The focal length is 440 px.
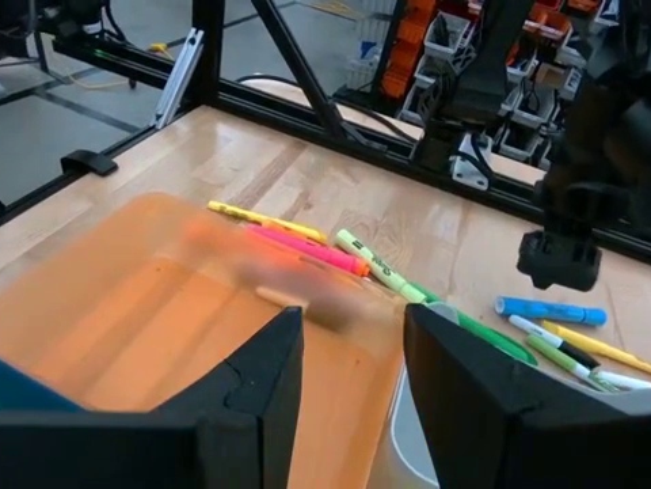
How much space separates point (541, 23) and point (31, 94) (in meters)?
2.454

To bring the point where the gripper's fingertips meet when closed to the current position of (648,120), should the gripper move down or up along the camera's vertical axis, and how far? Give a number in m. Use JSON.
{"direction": "up", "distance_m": 0.093}

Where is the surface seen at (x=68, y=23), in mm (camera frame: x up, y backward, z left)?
(347, -671, 405)

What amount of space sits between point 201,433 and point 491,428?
46mm

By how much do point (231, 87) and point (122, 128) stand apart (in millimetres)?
1692

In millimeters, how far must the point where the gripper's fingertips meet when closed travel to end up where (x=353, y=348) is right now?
281

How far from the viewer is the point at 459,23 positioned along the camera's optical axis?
6.571 feet

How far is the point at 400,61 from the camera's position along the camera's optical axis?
8.026 ft

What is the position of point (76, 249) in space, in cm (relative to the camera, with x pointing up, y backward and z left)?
(-0.4, -39.4, 23.0)

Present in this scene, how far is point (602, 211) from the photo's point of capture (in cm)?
35.6

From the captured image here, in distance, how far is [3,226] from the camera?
15.71 inches

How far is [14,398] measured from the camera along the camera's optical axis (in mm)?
244

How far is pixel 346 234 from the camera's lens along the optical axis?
1.578ft

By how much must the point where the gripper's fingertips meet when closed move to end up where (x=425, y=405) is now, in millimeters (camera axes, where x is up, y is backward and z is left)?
(-14, 19, -14)

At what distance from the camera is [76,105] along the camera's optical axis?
2.192 m

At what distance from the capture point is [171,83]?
60.1cm

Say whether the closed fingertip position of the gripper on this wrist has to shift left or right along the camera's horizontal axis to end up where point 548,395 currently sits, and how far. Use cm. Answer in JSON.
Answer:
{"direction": "right", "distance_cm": 2.6}

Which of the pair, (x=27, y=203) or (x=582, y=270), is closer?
(x=582, y=270)

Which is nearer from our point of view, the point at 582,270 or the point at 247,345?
the point at 247,345

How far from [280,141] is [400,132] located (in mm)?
203

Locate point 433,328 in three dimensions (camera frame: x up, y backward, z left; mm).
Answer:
(-17, -90, -22)

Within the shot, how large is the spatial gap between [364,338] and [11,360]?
27.4cm

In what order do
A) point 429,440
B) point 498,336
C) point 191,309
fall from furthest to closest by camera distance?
point 498,336
point 191,309
point 429,440

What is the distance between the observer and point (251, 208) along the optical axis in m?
0.502

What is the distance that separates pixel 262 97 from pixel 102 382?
509 mm

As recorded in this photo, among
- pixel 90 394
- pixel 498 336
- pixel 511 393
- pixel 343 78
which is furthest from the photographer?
pixel 343 78

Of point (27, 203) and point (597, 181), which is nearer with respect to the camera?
point (597, 181)
